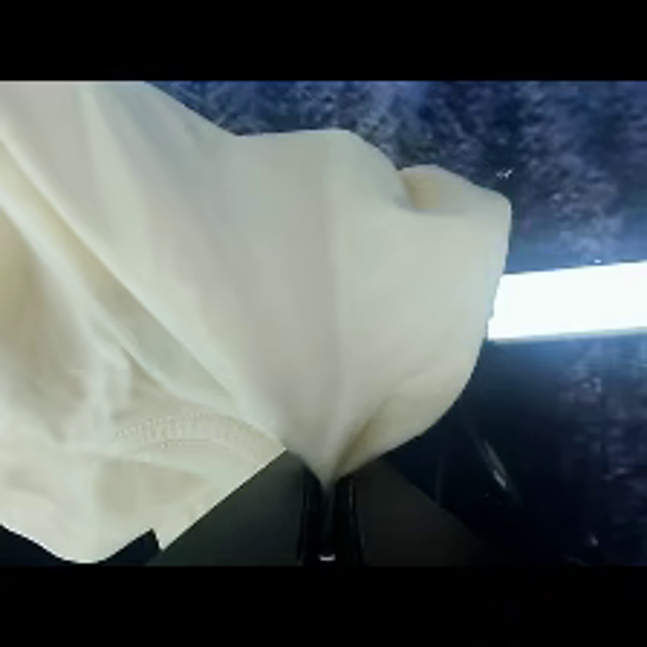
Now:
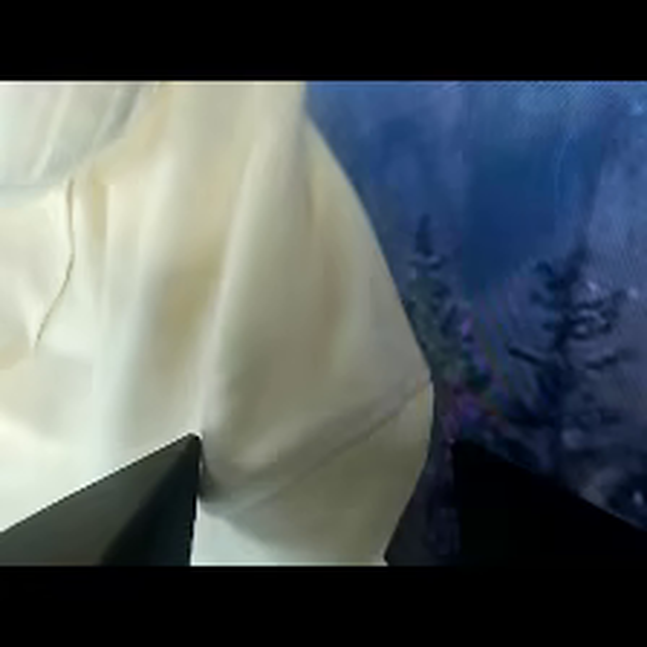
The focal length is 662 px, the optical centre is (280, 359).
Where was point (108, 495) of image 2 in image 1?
on the gripper
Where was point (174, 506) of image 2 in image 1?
on the gripper
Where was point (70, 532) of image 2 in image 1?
on the gripper
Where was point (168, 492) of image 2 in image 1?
on the gripper
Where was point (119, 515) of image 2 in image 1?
on the gripper
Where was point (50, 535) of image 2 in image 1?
on the gripper
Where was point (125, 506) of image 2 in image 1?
on the gripper
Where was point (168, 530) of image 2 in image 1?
on the gripper
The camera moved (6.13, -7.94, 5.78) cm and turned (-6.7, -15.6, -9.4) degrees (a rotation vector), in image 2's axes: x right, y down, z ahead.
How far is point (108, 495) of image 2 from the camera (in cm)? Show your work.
Same point in image 1: it moves with the camera, so can't triangulate
Depth ≈ 12.7 cm
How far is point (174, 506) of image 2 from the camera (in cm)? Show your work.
Same point in image 1: it moves with the camera, so can't triangulate
Depth ≈ 14.7 cm
